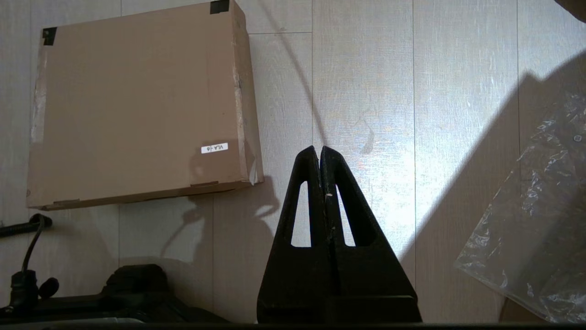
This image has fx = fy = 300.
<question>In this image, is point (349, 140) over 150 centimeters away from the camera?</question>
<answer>No</answer>
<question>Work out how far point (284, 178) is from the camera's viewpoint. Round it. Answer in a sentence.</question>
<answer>The image puts point (284, 178) at a depth of 61 centimeters.</answer>
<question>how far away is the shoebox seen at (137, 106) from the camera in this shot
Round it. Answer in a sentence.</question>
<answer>The distance from the camera to the shoebox seen at (137, 106) is 46 centimeters.</answer>
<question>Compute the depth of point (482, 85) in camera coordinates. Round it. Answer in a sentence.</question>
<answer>From the viewpoint of this photo, point (482, 85) is 59 centimeters away.</answer>
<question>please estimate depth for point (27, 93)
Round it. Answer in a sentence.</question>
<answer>Looking through the camera, point (27, 93) is about 64 centimeters away.</answer>
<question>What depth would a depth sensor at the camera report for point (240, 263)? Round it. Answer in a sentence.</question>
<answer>Seen from the camera, point (240, 263) lies at a depth of 62 centimeters.</answer>
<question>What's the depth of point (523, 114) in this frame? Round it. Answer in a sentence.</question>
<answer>The image puts point (523, 114) at a depth of 59 centimeters.</answer>
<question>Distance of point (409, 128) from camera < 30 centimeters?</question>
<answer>No</answer>
